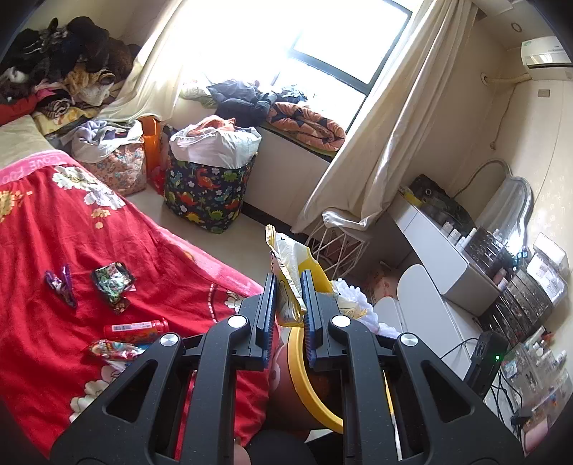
1. Compute the depth of point 268,170 in camera coordinates. Give it in inches. Leave out the unit.
57.9
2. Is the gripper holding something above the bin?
Yes, it is holding a shiny wrapper over the bin.
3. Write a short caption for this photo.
Gripper dropping a wrapper into a bin beside a bed
4. What is the depth value of the floral bag near 117,168, in inches? Leave out the unit.
38.2
5. distance camera the spot near 208,186
Give it in inches. Leave out the unit.
43.5
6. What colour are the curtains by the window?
Cream or off-white
7. What's the camera's distance to the yellow-rimmed bin near 299,361, in inches? Leave out the unit.
10.5
